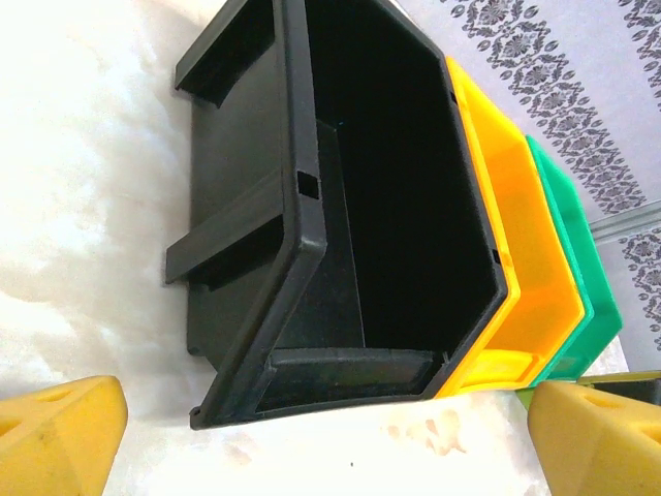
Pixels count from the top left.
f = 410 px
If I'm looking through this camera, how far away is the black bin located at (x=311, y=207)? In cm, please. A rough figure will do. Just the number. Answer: 10
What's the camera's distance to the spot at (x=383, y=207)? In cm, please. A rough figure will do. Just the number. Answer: 22
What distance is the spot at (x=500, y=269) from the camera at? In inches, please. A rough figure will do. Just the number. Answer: 7
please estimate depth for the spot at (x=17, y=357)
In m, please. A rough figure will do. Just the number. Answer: 0.11
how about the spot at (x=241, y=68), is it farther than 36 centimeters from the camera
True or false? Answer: False
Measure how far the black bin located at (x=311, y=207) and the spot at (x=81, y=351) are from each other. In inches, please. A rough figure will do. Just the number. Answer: 3
